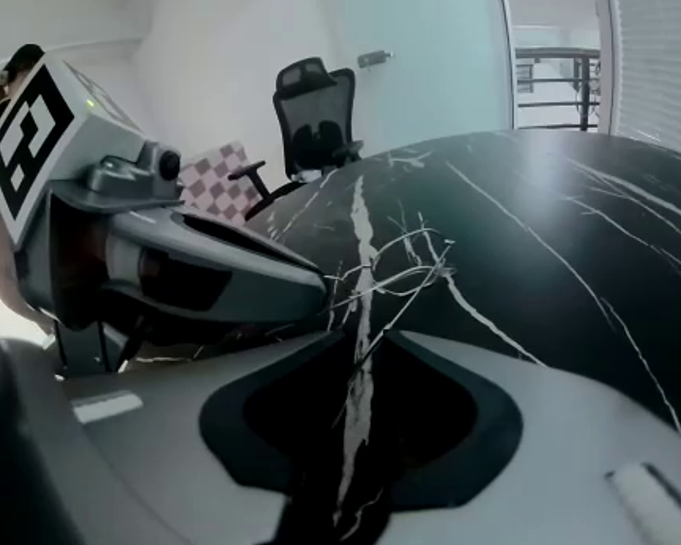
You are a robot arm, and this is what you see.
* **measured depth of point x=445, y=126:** 1.19 metres
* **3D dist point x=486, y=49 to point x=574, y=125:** 1.04 metres
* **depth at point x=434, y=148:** 0.38 metres
